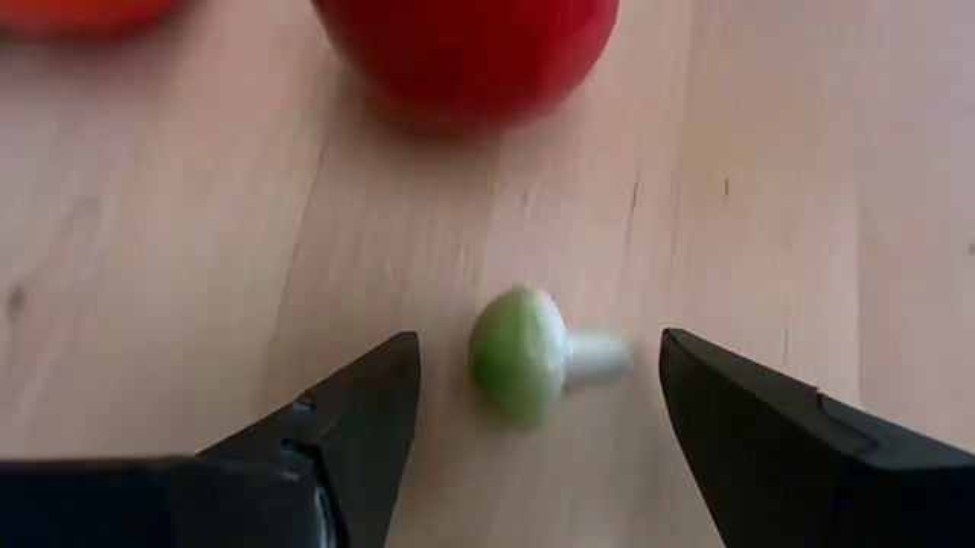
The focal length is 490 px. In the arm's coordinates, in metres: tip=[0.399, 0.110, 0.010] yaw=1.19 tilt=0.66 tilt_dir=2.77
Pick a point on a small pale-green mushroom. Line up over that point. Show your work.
Small pale-green mushroom: pixel (526, 358)
Where the gripper would land: (535, 358)
Offset right in the image ≈ -0.001 m
Offset up in the image ≈ 0.000 m
Image right, in the arm's axes = (cos(yaw), sin(yaw)) = (cos(1.19), sin(1.19)) = (0.372, 0.928)
Image up, in the arm's axes = (-sin(yaw), cos(yaw)) = (-0.928, 0.372)
Move = offset right × image right + offset up × image up = -0.001 × (0.372, 0.928) + 0.000 × (-0.928, 0.372) = (0.000, -0.001) m
Goal = tip + move = (0.399, 0.110) + (0.000, -0.001) = (0.399, 0.109) m
Distance to move = √(0.000² + (-0.001)²) = 0.001 m
Already lined up (within 0.02 m)? 0.001 < 0.02, so yes
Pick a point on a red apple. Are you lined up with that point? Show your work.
Red apple: pixel (465, 54)
Where the gripper would land: (535, 358)
Offset right in the image ≈ -0.015 m
Offset up in the image ≈ 0.056 m
Image right, in the arm's axes = (cos(yaw), sin(yaw)) = (cos(1.19), sin(1.19)) = (0.372, 0.928)
Image up, in the arm's axes = (-sin(yaw), cos(yaw)) = (-0.928, 0.372)
Move = offset right × image right + offset up × image up = -0.015 × (0.372, 0.928) + 0.056 × (-0.928, 0.372) = (-0.058, 0.007) m
Goal = tip + move = (0.399, 0.110) + (-0.058, 0.007) = (0.341, 0.117) m
Distance to move = √((-0.058)² + 0.007²) = 0.058 m
Lined up (within 0.02 m)? 0.058 ≥ 0.02, so no
